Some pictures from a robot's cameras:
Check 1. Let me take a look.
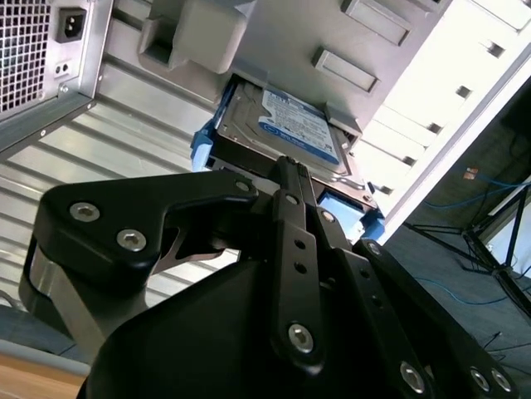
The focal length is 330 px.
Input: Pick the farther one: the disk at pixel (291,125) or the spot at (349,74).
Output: the spot at (349,74)
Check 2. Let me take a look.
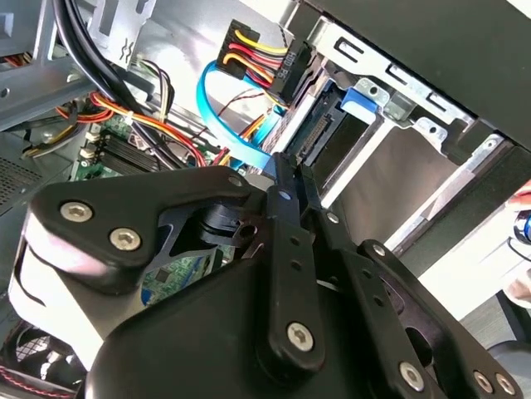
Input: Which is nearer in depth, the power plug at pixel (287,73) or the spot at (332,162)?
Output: the power plug at pixel (287,73)
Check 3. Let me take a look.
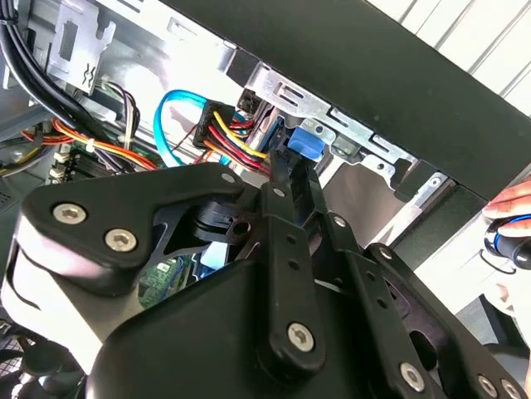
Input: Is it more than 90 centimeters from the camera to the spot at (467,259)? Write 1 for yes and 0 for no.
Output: 0
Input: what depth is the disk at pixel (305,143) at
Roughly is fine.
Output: 15 centimeters
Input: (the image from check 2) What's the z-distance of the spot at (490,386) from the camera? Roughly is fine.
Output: 8 centimeters
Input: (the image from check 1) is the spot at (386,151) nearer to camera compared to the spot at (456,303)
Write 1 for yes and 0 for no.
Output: 1
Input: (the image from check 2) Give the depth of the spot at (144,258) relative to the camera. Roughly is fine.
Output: 7 centimeters
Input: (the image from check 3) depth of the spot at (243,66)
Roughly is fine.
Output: 13 centimeters
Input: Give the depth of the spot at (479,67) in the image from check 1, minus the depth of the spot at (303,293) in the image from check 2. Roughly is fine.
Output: 22 centimeters
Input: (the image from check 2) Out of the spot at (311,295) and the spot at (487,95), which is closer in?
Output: the spot at (311,295)
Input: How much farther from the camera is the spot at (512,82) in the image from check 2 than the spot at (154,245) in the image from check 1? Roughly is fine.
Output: 5 centimeters
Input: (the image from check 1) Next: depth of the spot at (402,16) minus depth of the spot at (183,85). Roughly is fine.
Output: -4 centimeters
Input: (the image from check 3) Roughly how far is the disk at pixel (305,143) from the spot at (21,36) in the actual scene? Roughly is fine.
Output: 15 centimeters
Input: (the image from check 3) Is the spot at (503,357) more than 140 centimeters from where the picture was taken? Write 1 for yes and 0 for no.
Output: 0
